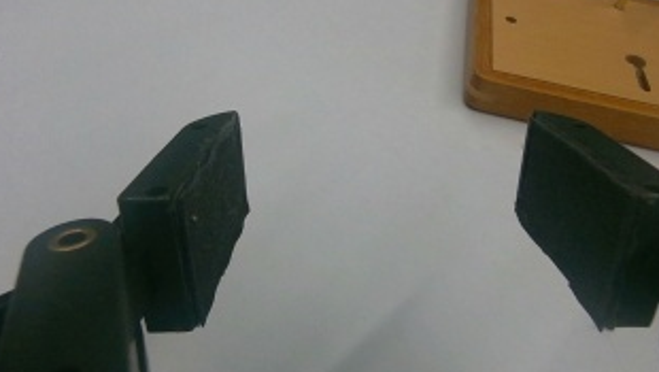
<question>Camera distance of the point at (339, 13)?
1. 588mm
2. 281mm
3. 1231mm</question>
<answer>2</answer>
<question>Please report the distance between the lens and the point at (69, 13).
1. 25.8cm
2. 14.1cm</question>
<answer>1</answer>
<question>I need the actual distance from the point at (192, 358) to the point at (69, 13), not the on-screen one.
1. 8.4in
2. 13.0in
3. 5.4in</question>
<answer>1</answer>
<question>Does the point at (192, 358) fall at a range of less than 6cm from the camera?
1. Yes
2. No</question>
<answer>2</answer>
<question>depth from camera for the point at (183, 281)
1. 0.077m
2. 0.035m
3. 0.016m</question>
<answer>1</answer>
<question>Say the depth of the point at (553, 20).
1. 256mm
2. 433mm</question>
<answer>1</answer>
